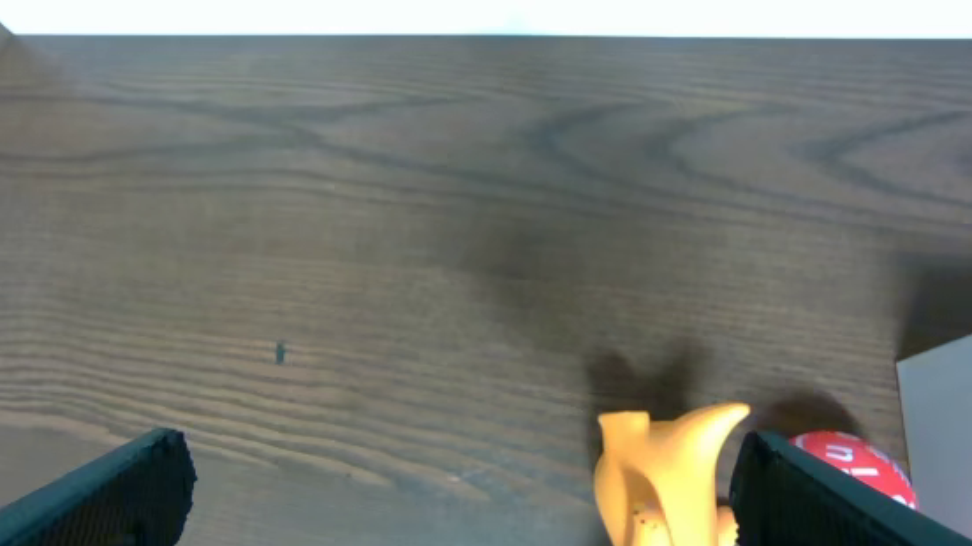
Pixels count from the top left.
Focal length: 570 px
How should the TCP move, along its own three axes, to reach the yellow toy at (671, 532)?
Move 0.100 m right, 0.151 m down and 0.106 m forward.
